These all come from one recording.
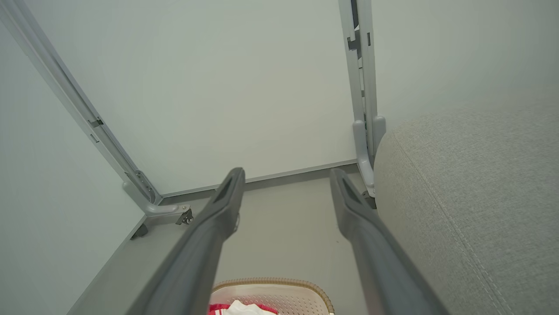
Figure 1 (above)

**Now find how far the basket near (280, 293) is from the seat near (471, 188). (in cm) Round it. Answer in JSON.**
{"value_cm": 39}

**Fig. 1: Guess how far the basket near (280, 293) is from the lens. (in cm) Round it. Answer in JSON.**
{"value_cm": 45}

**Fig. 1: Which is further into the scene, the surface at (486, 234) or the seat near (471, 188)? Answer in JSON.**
{"value": "seat near (471, 188)"}

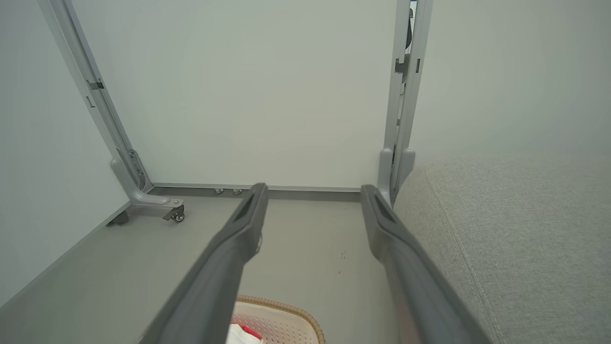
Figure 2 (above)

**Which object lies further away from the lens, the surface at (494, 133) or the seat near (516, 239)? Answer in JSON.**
{"value": "surface at (494, 133)"}

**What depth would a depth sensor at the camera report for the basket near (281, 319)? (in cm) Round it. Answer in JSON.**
{"value_cm": 43}

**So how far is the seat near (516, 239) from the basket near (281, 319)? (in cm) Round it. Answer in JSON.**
{"value_cm": 39}

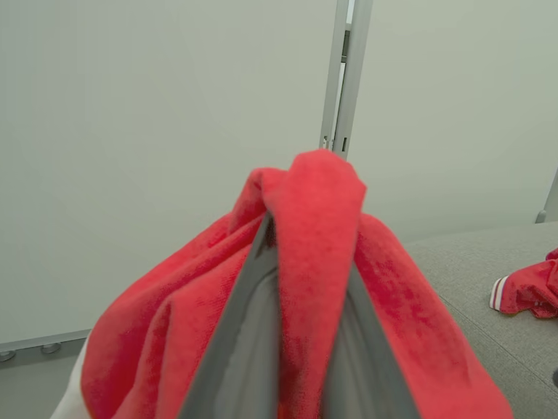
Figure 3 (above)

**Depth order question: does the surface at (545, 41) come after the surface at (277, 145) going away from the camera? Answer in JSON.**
{"value": true}

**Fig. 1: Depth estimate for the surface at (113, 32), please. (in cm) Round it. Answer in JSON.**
{"value_cm": 66}

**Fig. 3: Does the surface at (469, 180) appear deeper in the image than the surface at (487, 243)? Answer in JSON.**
{"value": true}

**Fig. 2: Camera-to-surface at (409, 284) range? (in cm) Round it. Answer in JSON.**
{"value_cm": 6}

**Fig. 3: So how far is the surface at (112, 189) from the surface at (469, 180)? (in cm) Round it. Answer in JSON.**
{"value_cm": 99}

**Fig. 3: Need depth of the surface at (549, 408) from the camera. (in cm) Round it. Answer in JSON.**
{"value_cm": 40}

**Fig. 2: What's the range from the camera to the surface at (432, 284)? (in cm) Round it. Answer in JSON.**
{"value_cm": 6}

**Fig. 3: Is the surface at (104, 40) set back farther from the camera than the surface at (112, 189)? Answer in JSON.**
{"value": false}

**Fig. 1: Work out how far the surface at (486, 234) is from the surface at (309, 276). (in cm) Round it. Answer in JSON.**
{"value_cm": 45}

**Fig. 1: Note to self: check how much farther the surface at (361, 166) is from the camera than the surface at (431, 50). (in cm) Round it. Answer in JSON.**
{"value_cm": 16}

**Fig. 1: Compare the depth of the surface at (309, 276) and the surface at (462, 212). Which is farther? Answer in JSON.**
{"value": "surface at (309, 276)"}

